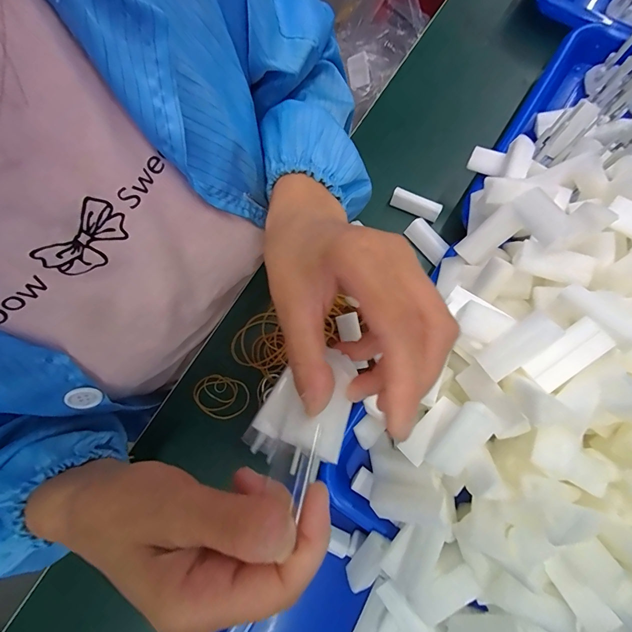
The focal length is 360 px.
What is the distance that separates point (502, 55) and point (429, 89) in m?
0.075

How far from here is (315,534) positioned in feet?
0.488

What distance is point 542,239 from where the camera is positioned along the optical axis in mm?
227

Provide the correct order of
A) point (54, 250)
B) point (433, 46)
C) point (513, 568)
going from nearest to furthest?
1. point (54, 250)
2. point (513, 568)
3. point (433, 46)

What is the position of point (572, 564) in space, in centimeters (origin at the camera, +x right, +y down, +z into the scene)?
(14.7, 14.3, 20.6)

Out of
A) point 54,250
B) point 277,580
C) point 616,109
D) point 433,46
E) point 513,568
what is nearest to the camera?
point 277,580

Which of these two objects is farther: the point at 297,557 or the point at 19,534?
the point at 19,534

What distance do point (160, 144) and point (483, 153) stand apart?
0.816ft

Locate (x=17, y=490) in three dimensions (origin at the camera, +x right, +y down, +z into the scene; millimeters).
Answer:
(-161, 94, 193)

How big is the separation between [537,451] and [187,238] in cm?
23.1

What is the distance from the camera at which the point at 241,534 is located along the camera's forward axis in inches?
5.58

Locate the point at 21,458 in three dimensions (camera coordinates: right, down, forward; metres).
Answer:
(-0.177, 0.086, 0.215)

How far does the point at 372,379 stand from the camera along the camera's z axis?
18.2 cm

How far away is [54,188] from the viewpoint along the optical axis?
16.2 cm

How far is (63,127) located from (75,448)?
182mm

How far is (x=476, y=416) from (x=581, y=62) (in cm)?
37.6

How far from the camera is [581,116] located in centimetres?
30.4

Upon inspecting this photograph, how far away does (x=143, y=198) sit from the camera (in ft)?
0.621

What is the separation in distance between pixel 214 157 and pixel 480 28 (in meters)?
0.382

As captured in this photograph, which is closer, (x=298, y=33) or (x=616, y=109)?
(x=298, y=33)

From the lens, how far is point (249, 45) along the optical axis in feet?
0.750

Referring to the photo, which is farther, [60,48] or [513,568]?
[513,568]

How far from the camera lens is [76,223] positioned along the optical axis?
0.174 metres
